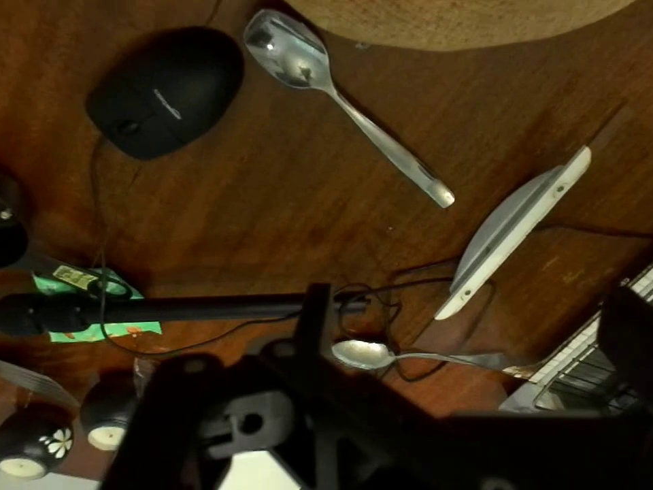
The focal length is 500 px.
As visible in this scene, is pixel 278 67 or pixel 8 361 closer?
pixel 278 67

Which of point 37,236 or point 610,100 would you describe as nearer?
point 610,100

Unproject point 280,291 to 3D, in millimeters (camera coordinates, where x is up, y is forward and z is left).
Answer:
(-44, 472, 42)

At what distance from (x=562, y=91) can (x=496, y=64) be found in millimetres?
59

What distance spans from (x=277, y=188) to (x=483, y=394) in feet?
1.19

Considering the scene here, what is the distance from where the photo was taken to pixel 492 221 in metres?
0.41

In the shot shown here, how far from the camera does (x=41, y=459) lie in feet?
1.64

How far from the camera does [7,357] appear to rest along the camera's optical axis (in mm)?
505

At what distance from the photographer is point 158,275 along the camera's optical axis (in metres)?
0.45

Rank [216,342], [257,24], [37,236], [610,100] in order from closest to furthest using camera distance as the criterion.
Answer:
[257,24] → [610,100] → [37,236] → [216,342]

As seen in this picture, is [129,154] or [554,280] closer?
[129,154]

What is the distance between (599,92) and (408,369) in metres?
0.33

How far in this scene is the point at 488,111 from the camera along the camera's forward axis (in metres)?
0.37

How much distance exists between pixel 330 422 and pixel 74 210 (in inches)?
14.81

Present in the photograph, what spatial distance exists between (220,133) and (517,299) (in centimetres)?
32.5

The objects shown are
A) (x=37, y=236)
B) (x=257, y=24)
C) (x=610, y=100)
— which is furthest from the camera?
(x=37, y=236)

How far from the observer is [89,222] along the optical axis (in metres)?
0.41

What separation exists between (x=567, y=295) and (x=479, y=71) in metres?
0.26

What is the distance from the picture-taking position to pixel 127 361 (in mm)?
510

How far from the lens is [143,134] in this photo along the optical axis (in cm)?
33.7

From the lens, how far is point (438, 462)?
0.236 ft

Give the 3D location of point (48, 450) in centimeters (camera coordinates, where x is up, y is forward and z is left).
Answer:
(-19.7, 50.4, 26.5)

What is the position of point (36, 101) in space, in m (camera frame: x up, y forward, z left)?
(0.096, 0.353, 0.193)
